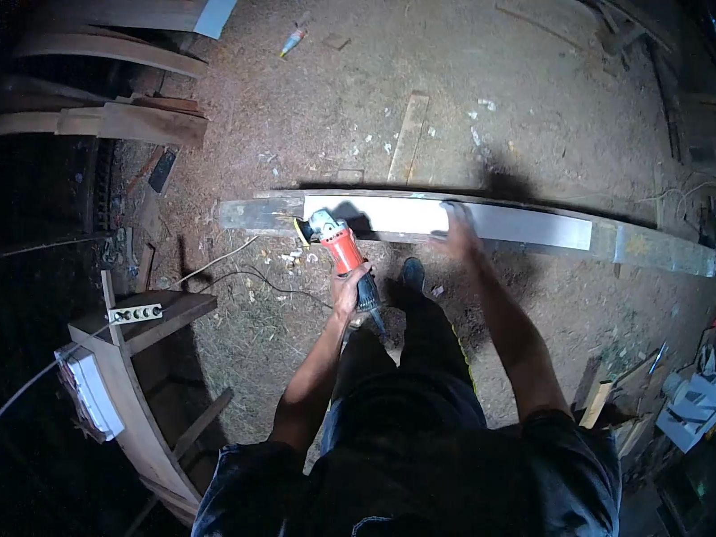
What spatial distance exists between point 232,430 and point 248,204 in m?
1.596

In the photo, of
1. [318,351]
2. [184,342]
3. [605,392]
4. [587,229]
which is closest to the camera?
[318,351]

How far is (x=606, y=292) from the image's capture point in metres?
1.094

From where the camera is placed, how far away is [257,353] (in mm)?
1432

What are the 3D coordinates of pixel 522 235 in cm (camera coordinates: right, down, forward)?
(47.1, -9.7, 68.8)

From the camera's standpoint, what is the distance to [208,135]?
1.238 meters

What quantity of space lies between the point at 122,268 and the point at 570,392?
323.0 cm

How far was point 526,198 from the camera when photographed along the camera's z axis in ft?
3.501

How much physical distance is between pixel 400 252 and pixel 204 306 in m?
1.038

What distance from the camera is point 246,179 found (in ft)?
4.197

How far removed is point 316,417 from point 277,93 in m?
1.403

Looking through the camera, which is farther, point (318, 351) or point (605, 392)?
point (605, 392)

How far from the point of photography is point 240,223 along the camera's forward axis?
0.808 meters

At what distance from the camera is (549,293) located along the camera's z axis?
3.893 feet

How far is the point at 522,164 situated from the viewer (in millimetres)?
1044

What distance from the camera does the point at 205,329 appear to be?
57.22 inches

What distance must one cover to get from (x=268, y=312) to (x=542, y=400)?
4.375 ft

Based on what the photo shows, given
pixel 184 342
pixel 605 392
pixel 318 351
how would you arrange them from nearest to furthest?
pixel 318 351 < pixel 605 392 < pixel 184 342

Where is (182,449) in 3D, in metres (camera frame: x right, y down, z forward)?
(-0.839, 0.837, 0.885)

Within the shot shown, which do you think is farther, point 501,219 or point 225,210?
point 225,210

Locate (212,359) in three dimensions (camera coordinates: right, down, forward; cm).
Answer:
(-90.3, 55.3, 146.3)

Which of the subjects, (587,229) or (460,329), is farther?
(460,329)

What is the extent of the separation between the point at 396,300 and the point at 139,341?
1.184 m
